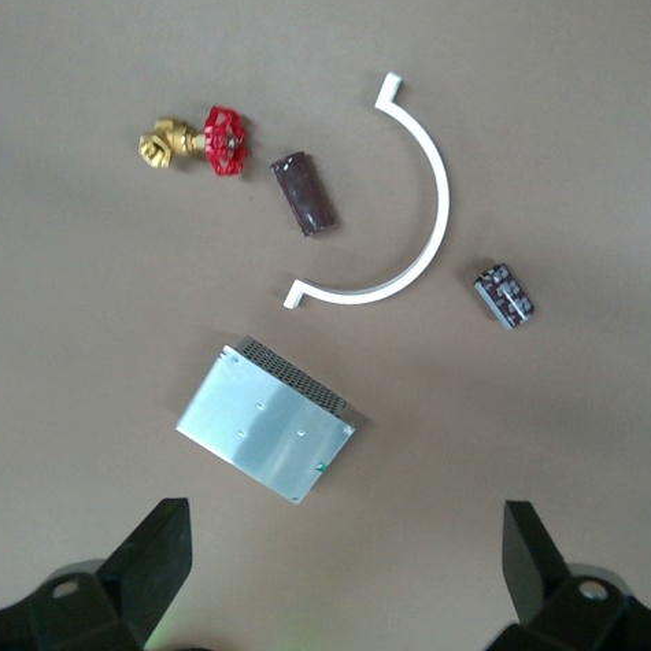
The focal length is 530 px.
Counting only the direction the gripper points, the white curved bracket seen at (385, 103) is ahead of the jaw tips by 24.7 cm.
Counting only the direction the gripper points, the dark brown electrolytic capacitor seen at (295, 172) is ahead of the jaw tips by 25.9 cm.
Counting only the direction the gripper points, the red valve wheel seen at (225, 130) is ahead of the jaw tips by 24.2 cm.
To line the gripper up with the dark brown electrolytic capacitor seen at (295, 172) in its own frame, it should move 5.5 cm left and 16.0 cm up.
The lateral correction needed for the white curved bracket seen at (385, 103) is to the right.
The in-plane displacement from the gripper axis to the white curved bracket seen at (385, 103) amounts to 1.4 cm right and 20.8 cm up.
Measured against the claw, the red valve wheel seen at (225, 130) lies left.
